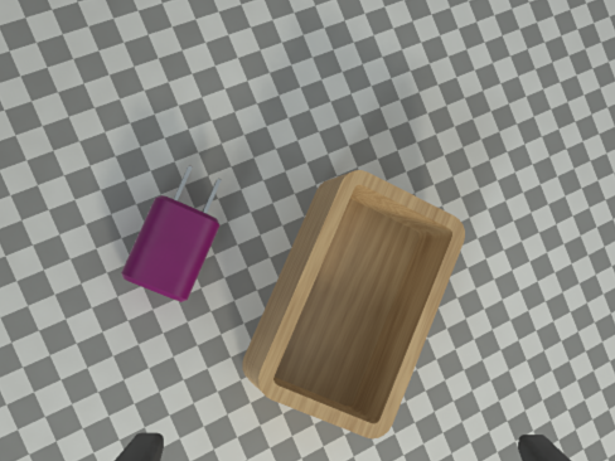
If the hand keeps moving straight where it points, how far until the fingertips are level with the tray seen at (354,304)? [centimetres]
~13.6 centimetres
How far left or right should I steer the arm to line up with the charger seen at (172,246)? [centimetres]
6.1 centimetres to the left
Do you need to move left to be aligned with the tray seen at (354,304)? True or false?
false
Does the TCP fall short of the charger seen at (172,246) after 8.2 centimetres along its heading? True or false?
true
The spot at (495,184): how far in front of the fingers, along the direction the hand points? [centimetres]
~17.6 centimetres
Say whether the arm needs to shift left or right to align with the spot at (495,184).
right
